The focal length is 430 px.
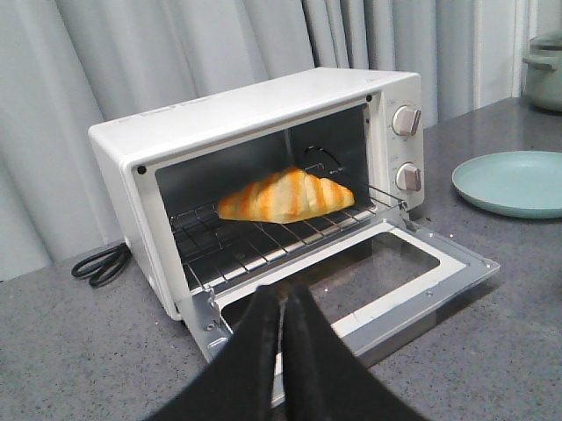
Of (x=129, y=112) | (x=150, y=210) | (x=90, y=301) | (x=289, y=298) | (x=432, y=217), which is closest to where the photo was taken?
(x=289, y=298)

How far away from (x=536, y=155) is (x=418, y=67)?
326 millimetres

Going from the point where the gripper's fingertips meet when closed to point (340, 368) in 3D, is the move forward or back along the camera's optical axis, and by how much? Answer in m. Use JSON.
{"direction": "back", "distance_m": 0.042}

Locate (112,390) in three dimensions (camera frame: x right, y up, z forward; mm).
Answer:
(-156, -183, 404)

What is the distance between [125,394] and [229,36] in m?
0.498

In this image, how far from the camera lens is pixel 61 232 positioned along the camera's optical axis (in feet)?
2.062

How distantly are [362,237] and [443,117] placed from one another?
612 mm

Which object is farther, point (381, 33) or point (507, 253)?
point (381, 33)

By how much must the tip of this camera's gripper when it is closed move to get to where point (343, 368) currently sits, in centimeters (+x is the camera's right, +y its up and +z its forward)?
(1.1, 0.3, -4.2)

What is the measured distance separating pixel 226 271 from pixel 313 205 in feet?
0.395

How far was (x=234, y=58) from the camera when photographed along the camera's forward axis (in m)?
0.681

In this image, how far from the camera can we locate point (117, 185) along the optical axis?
1.417 feet

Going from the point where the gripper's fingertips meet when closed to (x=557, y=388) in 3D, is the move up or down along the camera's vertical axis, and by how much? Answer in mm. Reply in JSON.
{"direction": "down", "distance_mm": 117}

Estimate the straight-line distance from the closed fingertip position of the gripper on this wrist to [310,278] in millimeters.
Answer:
396

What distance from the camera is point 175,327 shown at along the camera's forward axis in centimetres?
47.0

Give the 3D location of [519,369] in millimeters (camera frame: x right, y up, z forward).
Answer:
(193, -143, 355)

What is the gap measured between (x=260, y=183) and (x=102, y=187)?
0.273 m

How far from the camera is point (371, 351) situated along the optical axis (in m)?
0.366

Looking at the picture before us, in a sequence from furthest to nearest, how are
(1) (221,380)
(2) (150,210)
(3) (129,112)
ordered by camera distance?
(3) (129,112)
(2) (150,210)
(1) (221,380)

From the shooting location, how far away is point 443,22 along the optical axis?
2.997 ft

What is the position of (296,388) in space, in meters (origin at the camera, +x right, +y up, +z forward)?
(0.003, -0.034, 0.077)

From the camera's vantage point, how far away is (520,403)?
0.328 metres

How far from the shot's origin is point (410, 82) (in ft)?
1.646

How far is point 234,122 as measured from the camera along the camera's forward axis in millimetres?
417

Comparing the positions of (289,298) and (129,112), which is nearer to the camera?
(289,298)

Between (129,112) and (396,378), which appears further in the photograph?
(129,112)

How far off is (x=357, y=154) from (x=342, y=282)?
16.7 cm
